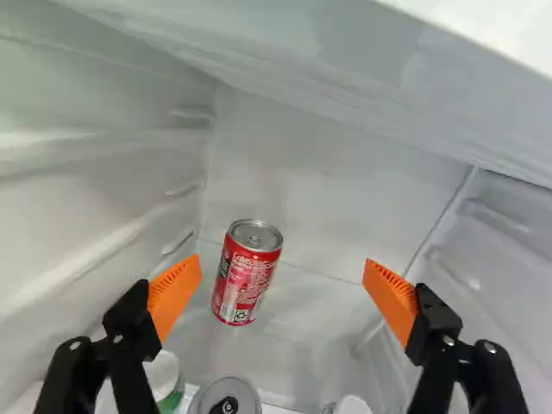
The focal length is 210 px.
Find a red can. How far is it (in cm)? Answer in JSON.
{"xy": [247, 273], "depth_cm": 19.0}
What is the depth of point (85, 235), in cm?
14.6
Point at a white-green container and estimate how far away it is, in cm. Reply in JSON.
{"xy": [165, 378], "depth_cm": 19.2}
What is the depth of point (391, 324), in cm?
13.8
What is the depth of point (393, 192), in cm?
30.7
